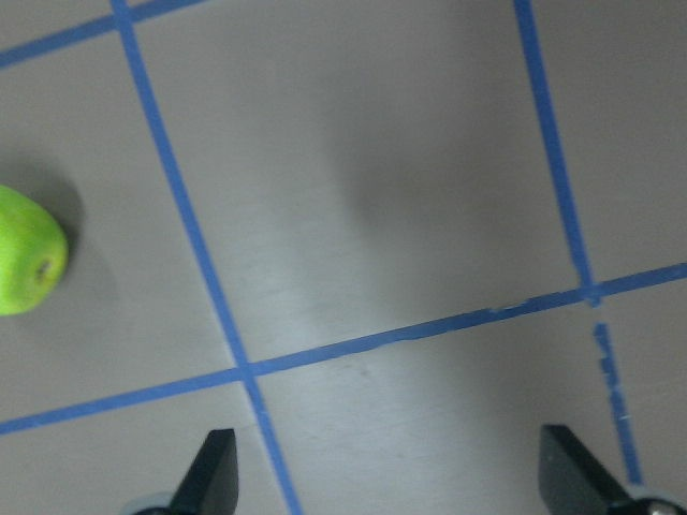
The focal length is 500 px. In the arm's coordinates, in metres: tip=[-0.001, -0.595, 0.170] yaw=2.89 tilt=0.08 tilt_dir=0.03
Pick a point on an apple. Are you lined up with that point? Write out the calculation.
Apple: pixel (34, 249)
Going straight down, the gripper lands at: (386, 308)
Error right in the picture ≈ -0.211 m
Error up in the picture ≈ 0.049 m
Picture right, in the arm's axes = (cos(yaw), sin(yaw)) = (cos(2.89), sin(2.89)) = (-0.969, 0.249)
Picture up, in the arm's axes = (-sin(yaw), cos(yaw)) = (-0.249, -0.969)
Move = error right × picture right + error up × picture up = -0.211 × (-0.969, 0.249) + 0.049 × (-0.249, -0.969) = (0.192, -0.100) m
Target = tip + move = (-0.001, -0.595) + (0.192, -0.100) = (0.191, -0.695) m
Length of the move = √(0.192² + (-0.100)²) = 0.216 m
Lined up (within 0.02 m)? 0.216 ≥ 0.02, so no
